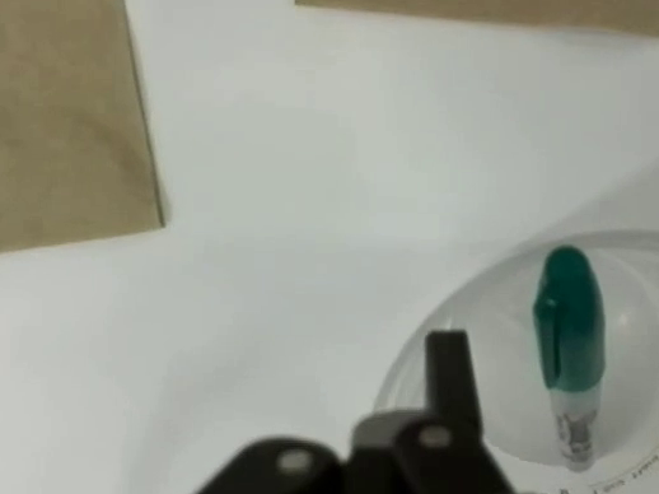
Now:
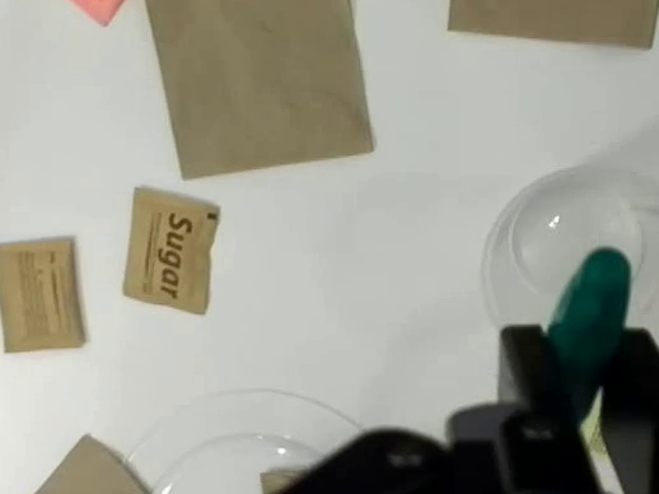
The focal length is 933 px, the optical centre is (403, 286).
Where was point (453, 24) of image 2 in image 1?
out of view
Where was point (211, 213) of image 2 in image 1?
out of view
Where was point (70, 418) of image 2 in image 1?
out of view
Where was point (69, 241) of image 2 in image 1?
out of view
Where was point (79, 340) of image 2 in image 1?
out of view
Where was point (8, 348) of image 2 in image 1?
out of view
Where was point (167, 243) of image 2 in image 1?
out of view
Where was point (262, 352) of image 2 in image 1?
out of view
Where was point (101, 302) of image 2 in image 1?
out of view
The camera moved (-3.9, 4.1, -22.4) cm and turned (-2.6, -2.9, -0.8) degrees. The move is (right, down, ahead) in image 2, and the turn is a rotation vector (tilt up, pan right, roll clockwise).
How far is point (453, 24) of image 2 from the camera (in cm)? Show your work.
Match in image 1: out of view, so can't triangulate
Depth by eye: about 48.1 cm
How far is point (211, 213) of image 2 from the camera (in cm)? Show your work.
Match in image 1: out of view, so can't triangulate
Depth by eye: about 51.0 cm
